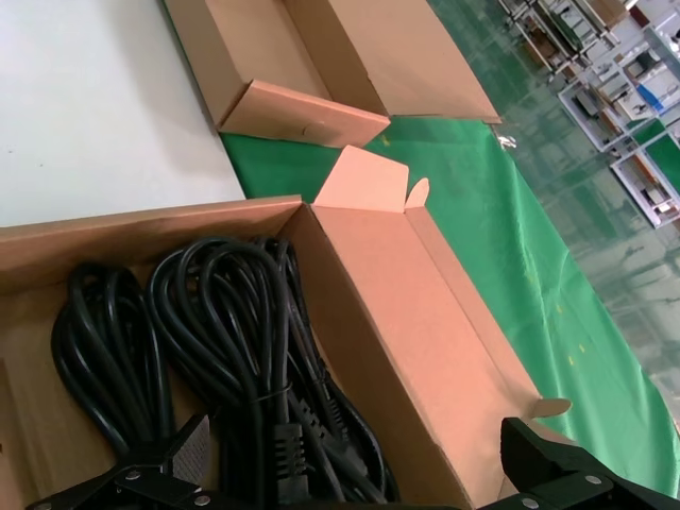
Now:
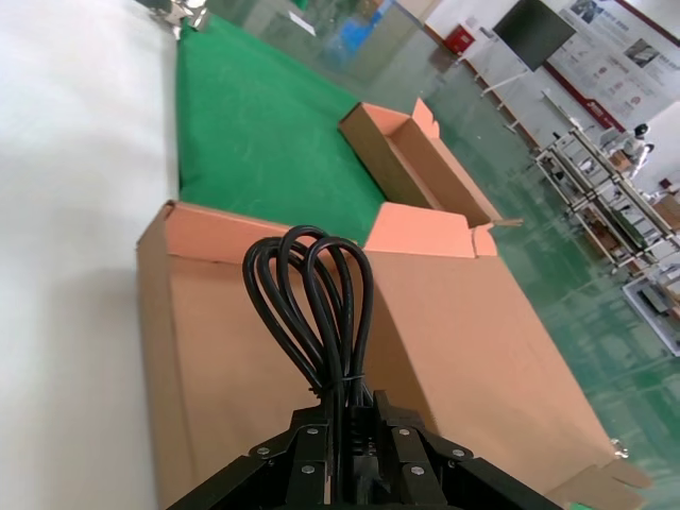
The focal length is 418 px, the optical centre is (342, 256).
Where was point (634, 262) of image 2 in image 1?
[570, 68]
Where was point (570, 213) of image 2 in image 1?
[510, 23]
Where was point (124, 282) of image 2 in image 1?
out of view
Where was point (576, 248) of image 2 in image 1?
[516, 60]
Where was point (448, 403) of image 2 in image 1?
[364, 50]
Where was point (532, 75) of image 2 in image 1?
out of view
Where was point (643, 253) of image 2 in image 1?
[578, 56]
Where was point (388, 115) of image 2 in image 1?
out of view
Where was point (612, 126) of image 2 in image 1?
out of view
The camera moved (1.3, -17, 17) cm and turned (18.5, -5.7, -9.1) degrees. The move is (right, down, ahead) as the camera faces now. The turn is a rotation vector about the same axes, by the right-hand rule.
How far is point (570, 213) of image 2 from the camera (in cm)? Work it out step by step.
Same point in image 1: (510, 23)
Lens distortion: small
Corrected for the turn = (510, 23) rotated by (-18.5, 5.7, 9.1) degrees = (562, 200)
Disparity in y = 200 - 213 = -13 px
Pixels from centre = 200 - 256 = -56 px
Depth = (focal length * move down - pixels from centre * move ahead) / disparity = (418 * (-17) - (-56) * 17) / (-13) = (-7106 - (-952)) / (-13) = -6154 / (-13) = 473.4 cm
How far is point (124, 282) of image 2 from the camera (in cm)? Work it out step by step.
Same point in image 1: out of view, so can't triangulate
Estimated depth ≈ 27.2 cm
